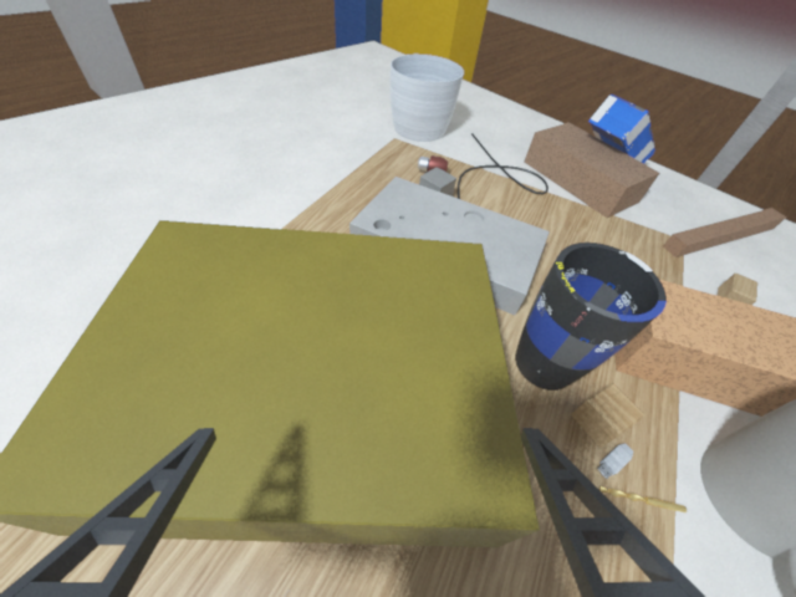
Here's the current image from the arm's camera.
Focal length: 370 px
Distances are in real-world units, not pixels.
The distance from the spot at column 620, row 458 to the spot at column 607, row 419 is 3 cm.
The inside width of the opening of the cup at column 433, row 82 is 9 cm.
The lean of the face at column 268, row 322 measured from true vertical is 90 degrees.
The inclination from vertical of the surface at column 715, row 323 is 90 degrees.
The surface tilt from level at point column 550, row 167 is 90 degrees.
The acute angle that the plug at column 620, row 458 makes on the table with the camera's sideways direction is 34 degrees.
